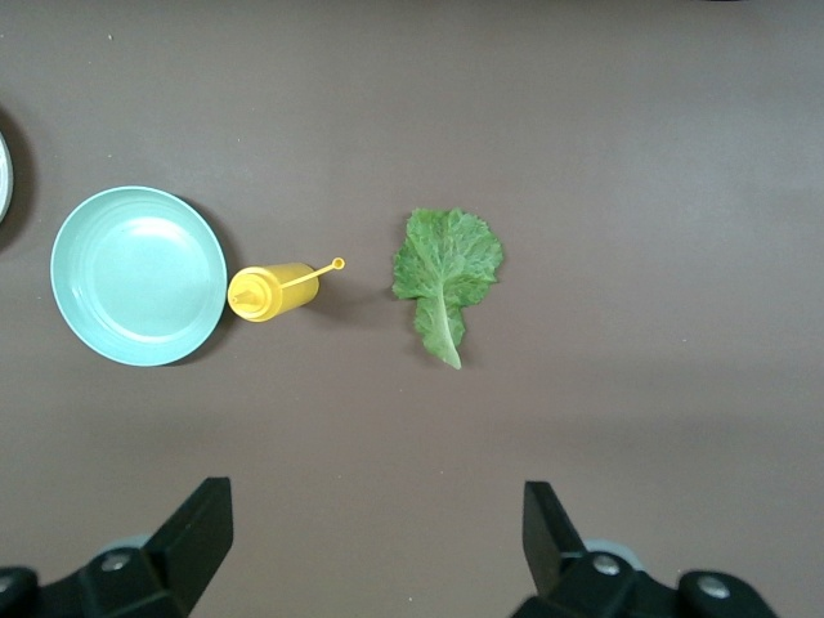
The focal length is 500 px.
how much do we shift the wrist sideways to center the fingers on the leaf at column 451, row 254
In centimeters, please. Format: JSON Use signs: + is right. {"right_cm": 5.3}
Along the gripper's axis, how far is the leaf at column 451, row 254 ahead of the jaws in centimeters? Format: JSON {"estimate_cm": 38.4}
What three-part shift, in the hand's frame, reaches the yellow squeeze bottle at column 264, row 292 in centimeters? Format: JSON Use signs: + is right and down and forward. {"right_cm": -11.2, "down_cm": -4.5, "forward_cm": 25.8}
